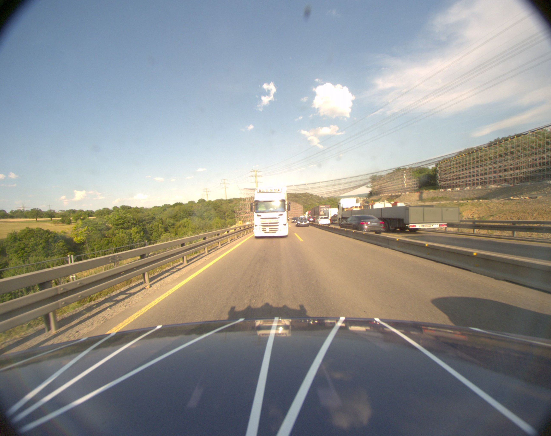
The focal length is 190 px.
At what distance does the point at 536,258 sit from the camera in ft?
20.8

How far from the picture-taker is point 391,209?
47.6 ft

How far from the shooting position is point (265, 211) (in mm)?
14671

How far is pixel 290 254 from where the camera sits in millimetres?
8316

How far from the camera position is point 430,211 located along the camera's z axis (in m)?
12.4

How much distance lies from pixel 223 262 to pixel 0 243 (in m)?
115

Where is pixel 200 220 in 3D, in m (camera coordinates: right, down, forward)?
(-29.74, 1.13, 77.37)

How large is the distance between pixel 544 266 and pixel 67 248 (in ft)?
371

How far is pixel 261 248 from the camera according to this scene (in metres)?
10.2

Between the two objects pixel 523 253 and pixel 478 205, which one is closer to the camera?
pixel 523 253

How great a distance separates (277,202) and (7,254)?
345ft

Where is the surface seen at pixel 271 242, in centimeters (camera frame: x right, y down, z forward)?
(-26, 161, 1260)

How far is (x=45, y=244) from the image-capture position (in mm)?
70034

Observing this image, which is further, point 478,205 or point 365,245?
point 478,205

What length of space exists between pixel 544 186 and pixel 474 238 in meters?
86.2

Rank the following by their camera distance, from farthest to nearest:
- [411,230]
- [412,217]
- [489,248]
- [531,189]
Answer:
[531,189] > [411,230] > [412,217] > [489,248]

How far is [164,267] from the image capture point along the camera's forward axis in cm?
514

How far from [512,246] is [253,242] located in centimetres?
1255

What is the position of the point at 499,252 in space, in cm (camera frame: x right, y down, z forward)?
(861, 130, 742)

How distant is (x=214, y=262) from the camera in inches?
290

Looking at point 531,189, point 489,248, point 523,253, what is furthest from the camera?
point 531,189

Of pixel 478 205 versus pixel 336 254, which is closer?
pixel 336 254

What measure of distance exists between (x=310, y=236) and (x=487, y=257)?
31.5ft
